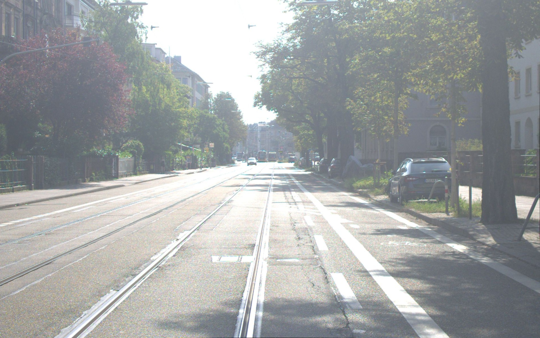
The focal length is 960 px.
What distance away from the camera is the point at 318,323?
30.8ft

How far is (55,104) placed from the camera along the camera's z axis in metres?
52.6

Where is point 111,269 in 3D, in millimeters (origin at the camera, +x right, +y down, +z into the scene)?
(-2285, 1498, 14020)

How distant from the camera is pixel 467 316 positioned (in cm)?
1008

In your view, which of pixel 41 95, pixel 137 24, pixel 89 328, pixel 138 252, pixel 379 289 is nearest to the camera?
pixel 89 328

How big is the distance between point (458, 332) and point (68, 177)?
4460 centimetres

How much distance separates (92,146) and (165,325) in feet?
159

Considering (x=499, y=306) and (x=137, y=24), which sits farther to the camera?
(x=137, y=24)

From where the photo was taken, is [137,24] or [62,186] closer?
[62,186]

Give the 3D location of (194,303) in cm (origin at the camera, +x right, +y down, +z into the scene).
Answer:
(-81, 150, 1055)

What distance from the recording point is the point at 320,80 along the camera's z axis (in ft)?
206

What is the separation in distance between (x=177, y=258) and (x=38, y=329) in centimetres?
673

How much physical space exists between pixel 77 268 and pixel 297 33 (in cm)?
4682

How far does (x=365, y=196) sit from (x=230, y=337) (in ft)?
109

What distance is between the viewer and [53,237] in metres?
20.3

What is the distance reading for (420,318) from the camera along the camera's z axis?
32.1 ft

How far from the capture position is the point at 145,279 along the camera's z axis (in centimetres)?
1305

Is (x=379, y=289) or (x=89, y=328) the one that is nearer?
(x=89, y=328)

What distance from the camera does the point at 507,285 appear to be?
12442 mm

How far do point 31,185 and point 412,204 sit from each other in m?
21.0

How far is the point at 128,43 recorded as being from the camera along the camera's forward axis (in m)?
74.0

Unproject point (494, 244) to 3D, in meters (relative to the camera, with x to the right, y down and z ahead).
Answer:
(4.17, 1.44, 17.77)

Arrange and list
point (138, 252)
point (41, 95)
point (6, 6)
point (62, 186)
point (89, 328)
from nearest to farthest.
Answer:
point (89, 328) → point (138, 252) → point (62, 186) → point (41, 95) → point (6, 6)
